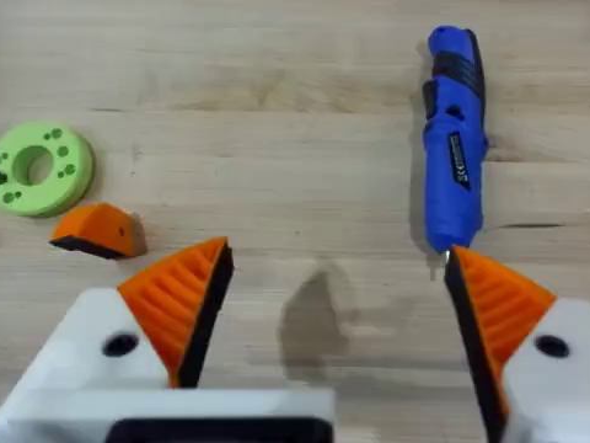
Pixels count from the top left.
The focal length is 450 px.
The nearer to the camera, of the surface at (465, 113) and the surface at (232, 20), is the surface at (465, 113).
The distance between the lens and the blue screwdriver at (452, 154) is 35.9 cm.
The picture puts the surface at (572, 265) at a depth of 37.2 cm.
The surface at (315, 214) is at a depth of 40.3 cm.
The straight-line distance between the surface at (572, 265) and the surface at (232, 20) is 39.4 cm.
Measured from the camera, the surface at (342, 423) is 36.3 cm away.
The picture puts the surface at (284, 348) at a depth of 38.1 cm.
